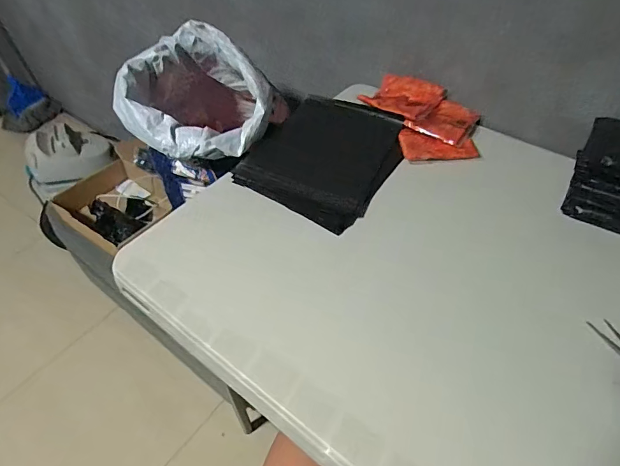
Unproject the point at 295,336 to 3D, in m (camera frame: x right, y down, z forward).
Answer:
(-0.018, 0.130, 0.500)

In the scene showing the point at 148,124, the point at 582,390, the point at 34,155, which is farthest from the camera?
the point at 34,155

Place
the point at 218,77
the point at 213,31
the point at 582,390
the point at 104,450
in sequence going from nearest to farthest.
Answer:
the point at 582,390 < the point at 213,31 < the point at 218,77 < the point at 104,450

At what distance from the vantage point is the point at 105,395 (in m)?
1.181

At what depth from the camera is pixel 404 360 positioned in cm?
50.2

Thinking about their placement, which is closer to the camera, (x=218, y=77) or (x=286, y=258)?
(x=286, y=258)

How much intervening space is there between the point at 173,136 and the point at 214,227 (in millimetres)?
180

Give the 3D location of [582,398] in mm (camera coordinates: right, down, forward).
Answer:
(293, 177, 414)

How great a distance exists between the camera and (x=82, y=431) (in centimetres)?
111.1

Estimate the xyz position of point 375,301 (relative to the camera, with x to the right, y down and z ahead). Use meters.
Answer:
(0.090, 0.093, 0.536)

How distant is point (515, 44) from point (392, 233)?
0.382 meters

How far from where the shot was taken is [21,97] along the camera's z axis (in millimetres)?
2196

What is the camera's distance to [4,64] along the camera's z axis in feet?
6.880

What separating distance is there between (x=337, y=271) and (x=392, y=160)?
0.721 ft

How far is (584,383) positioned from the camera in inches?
16.45

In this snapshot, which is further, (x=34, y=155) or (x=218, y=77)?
(x=34, y=155)

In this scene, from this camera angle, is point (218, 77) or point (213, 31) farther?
point (218, 77)

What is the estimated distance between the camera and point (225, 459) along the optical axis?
40.14 inches

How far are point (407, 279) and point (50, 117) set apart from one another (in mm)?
2432

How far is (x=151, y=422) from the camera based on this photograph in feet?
3.626

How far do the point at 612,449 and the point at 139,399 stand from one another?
3.720ft

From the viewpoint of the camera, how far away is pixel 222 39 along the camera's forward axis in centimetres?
71.0

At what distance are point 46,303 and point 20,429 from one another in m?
0.573
